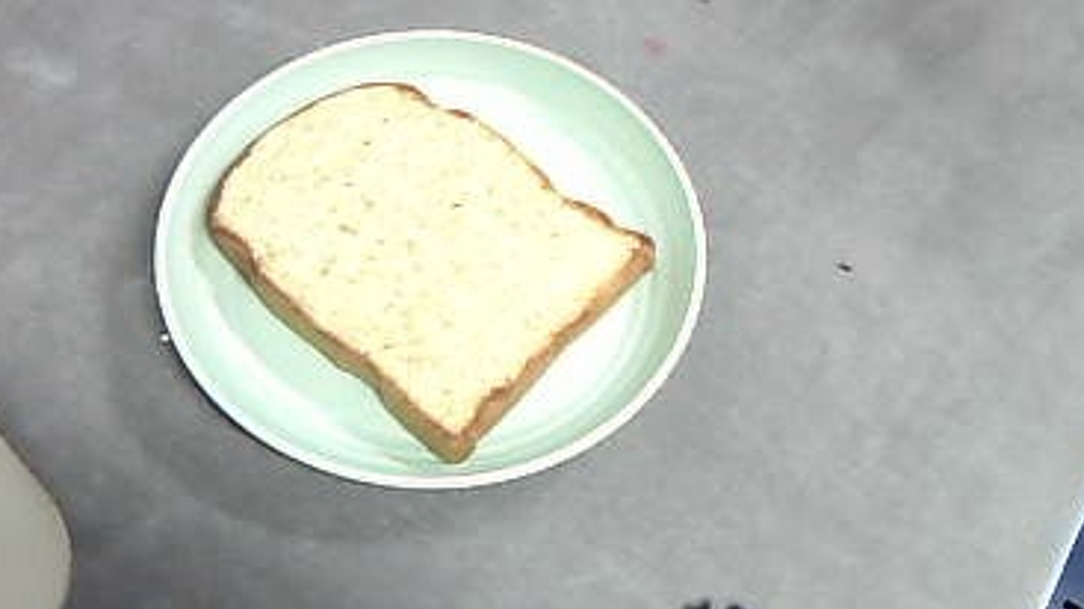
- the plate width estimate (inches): 7.9
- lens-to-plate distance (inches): 21.6
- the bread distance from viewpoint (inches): 20.2
